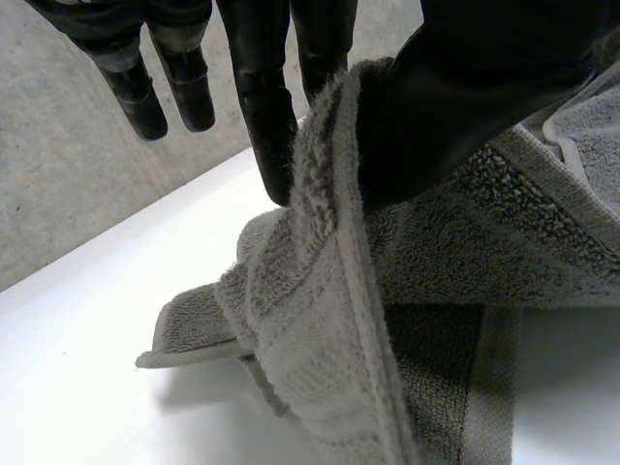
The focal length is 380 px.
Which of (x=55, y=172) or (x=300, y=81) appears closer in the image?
(x=55, y=172)

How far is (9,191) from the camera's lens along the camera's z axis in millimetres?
591

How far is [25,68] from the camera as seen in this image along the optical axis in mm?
581

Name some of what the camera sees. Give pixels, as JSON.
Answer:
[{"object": "towel", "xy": [320, 368]}]

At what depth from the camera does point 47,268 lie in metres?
0.620

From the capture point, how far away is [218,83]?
0.773 m

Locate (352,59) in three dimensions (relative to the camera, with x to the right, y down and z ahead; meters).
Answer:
(0.108, -0.463, 0.994)

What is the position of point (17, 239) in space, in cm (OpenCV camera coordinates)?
(-47.2, 0.7, 60.7)

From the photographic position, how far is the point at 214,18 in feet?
2.449

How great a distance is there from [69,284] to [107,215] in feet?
0.649

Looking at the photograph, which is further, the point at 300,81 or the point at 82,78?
the point at 300,81

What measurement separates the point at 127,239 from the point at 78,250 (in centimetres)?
11.8

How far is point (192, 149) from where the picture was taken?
760mm

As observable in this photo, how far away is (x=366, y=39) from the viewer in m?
1.000

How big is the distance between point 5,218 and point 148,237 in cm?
24.5

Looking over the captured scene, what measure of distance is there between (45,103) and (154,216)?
0.243 metres

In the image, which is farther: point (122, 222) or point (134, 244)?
point (122, 222)

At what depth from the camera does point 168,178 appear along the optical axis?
740mm
